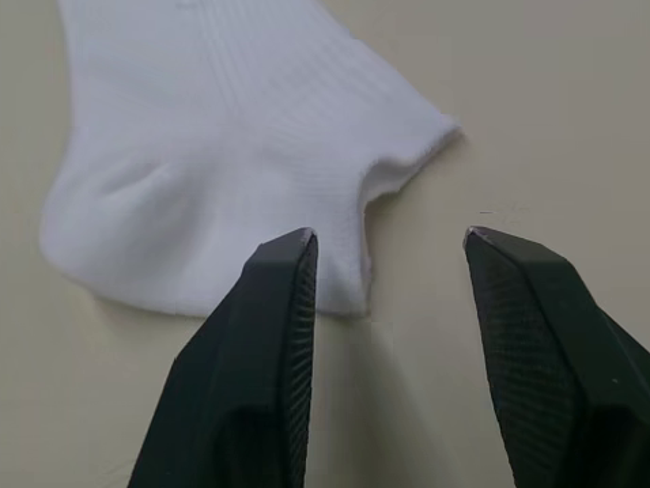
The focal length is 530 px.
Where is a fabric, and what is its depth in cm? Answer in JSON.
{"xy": [235, 123], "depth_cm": 12.8}
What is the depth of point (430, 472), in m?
0.094
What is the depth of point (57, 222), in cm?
11.0
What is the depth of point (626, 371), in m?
0.059
